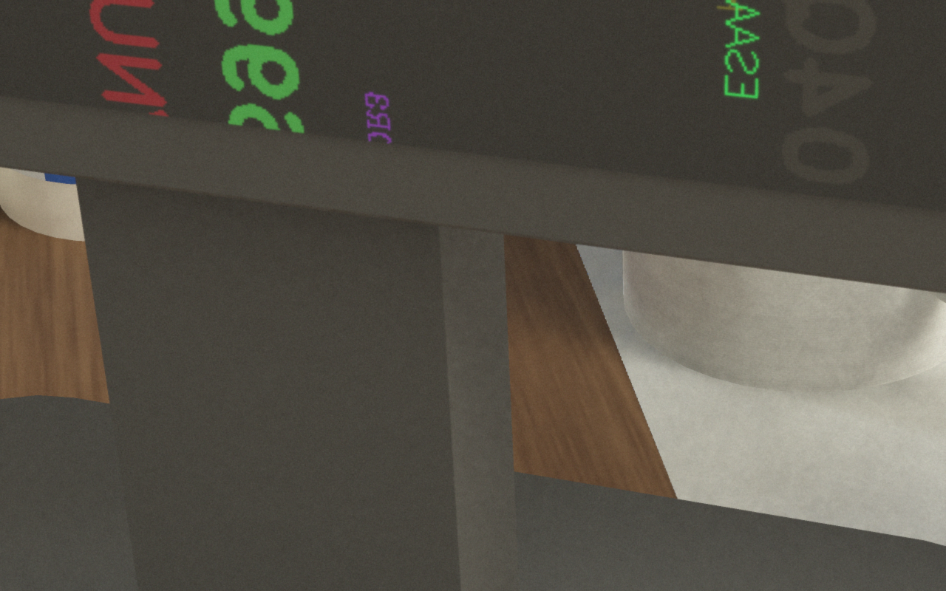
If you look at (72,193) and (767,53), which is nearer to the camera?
(767,53)

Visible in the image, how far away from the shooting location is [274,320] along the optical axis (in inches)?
12.61

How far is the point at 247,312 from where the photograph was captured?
321mm

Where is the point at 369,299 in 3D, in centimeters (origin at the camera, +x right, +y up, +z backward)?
(-1.4, -0.1, -31.3)

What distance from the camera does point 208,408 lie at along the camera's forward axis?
13.11 inches

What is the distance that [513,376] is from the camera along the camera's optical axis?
467 mm

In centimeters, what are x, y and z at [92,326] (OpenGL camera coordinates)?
(-8.3, -0.7, -49.2)

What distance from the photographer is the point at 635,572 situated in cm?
39.2

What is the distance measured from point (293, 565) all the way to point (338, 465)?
22 mm

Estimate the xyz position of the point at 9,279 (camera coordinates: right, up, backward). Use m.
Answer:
(-0.105, 0.004, -0.511)

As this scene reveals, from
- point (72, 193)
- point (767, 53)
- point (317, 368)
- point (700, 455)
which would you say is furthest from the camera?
point (72, 193)

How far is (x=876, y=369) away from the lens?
0.455m

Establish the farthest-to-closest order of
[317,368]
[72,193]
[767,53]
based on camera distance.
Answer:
[72,193] > [317,368] > [767,53]

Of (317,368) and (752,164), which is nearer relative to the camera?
(752,164)

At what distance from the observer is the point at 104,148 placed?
11.93 inches

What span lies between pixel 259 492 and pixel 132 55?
7.6 centimetres

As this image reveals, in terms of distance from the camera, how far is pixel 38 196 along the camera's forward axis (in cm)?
52.3

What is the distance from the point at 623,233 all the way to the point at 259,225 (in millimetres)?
57

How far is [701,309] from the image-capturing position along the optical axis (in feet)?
1.498

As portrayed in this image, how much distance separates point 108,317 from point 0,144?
0.112 ft

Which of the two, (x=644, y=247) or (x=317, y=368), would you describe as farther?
(x=317, y=368)

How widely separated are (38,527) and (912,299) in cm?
17.6
